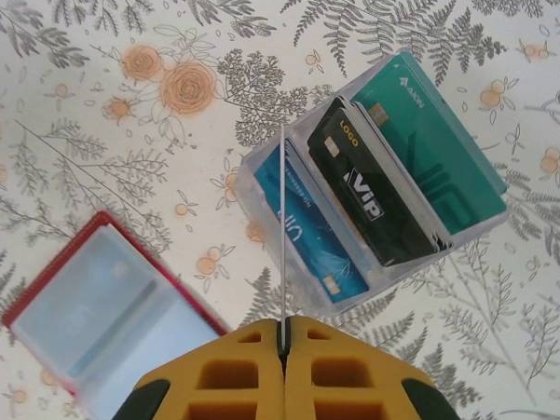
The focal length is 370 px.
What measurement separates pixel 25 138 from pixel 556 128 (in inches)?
14.86

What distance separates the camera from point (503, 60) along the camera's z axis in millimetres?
248

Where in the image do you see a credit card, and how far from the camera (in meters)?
(309, 237), 0.211 meters

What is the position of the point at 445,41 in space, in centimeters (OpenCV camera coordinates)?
(11.6, -11.8, 25.3)

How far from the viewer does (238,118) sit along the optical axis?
26.1 centimetres

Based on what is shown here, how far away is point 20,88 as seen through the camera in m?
0.28

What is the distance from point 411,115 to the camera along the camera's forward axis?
18.6 centimetres

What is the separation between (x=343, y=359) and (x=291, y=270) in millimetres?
175

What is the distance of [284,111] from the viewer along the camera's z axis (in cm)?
25.8

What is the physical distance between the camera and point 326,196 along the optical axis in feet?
0.65

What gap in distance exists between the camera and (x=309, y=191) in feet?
0.66

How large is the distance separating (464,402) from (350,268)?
12.2cm

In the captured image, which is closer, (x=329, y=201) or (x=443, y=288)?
(x=329, y=201)

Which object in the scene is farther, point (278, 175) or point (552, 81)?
point (552, 81)

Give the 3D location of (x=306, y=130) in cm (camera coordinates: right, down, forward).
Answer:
(1.5, -4.5, 20.6)

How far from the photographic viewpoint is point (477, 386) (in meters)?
0.23

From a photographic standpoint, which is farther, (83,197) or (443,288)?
(83,197)

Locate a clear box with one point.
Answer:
(374, 182)

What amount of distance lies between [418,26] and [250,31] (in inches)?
4.76
